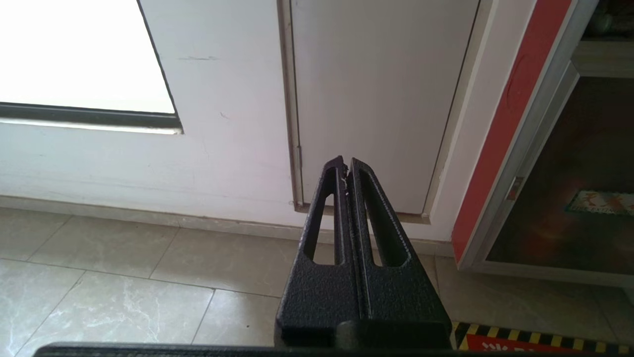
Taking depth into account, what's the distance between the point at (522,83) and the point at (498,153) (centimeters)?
20.1
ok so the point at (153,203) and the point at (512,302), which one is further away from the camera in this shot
point at (153,203)
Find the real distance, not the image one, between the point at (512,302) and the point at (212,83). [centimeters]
136.1
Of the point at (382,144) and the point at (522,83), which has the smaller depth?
point at (522,83)
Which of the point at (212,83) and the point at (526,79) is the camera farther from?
point at (212,83)
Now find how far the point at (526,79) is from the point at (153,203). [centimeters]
152.0
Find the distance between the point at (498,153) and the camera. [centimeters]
93.2
